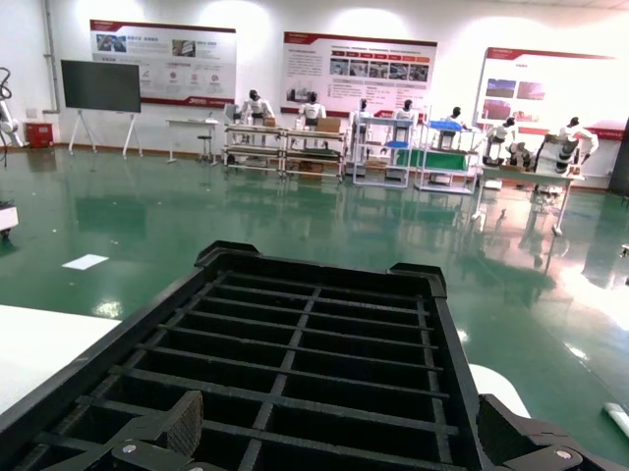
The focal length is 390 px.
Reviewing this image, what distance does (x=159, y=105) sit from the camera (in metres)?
6.402

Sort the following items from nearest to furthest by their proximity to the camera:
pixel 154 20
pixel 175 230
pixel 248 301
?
pixel 248 301 < pixel 175 230 < pixel 154 20

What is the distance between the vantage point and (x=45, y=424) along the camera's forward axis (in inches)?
10.98

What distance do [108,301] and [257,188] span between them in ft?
10.064

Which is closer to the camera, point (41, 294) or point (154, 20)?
point (41, 294)

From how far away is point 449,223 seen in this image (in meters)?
4.173

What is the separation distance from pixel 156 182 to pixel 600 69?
637.2 centimetres

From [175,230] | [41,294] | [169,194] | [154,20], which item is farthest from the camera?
[154,20]

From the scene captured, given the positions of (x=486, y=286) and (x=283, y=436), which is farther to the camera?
(x=486, y=286)

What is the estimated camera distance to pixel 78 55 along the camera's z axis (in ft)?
20.589

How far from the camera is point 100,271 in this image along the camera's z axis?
2522 millimetres

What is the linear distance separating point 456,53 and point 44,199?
569.0 cm

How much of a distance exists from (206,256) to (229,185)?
15.299 feet

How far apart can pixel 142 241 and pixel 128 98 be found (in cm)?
419.7

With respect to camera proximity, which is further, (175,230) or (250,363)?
(175,230)

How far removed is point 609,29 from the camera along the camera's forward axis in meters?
5.338

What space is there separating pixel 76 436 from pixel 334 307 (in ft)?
0.974

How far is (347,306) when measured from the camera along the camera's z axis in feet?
1.605

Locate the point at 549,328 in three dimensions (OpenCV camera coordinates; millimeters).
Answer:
(1356, 525, 2219)

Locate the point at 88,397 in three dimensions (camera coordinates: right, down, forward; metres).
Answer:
(-0.185, 0.130, 0.310)

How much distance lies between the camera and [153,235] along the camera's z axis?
322.1 cm

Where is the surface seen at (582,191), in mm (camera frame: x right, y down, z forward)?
(4298, -750, 6165)

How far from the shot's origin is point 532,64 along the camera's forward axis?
5534mm
